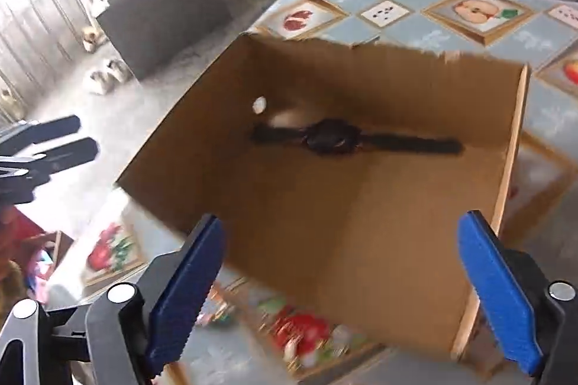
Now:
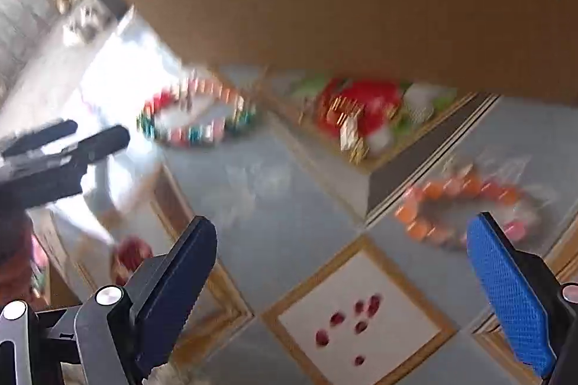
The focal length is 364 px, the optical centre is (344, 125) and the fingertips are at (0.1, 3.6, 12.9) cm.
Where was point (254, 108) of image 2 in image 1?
[231, 310]
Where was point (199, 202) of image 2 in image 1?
[188, 363]
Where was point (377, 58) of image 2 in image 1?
[321, 297]
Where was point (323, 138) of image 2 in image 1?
[274, 347]
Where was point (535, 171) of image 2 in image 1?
out of view
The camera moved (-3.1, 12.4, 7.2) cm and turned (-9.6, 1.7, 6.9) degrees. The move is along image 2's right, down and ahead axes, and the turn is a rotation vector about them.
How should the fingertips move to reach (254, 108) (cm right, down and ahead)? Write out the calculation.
Match in image 1: (231, 310)
Lens distortion: too large to triangulate
Depth ≈ 20.5 cm
Right of the camera = (x - centre x) × depth / focal length = (254 - 344) × 20.5 / 364 = -5.1 cm
Down from the camera = (y - centre y) × depth / focal length = (108 - 125) × 20.5 / 364 = -1.0 cm
Offset = (right, down, depth) - fingertips = (-5.1, -1.0, 20.5) - (0.1, 3.6, 12.9) = (-5.2, -4.6, 7.6) cm
Would closing now pinch that exact spot? no
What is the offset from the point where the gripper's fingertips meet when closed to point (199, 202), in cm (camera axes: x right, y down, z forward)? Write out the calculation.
Match in image 1: (188, 363)
Lens distortion: too large to triangulate
Depth ≈ 18.1 cm
Right of the camera ≈ -7.8 cm
Down from the camera ≈ 4.1 cm
Offset = (right, down, depth) - fingertips = (-7.8, 4.1, 18.1) - (0.1, 3.6, 12.9) = (-7.9, 0.5, 5.2) cm
Would closing now pinch that exact spot? no
